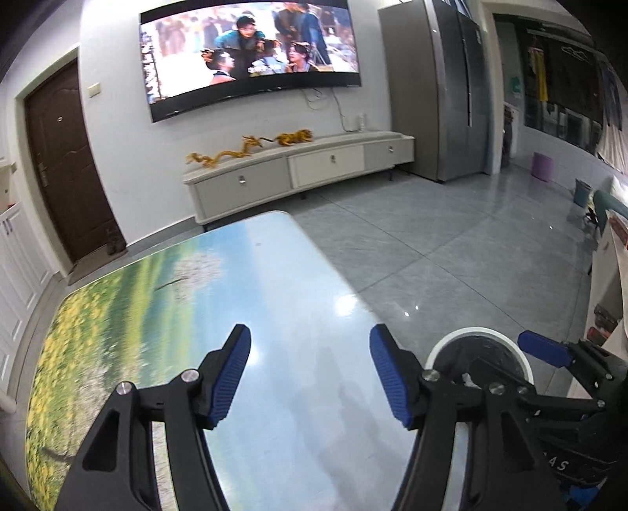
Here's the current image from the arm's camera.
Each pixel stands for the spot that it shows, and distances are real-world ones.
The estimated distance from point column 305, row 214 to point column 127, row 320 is 1.321 meters.
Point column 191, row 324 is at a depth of 0.257 meters.
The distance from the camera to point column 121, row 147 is 1.051 meters.
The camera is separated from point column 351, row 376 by 0.190 meters.
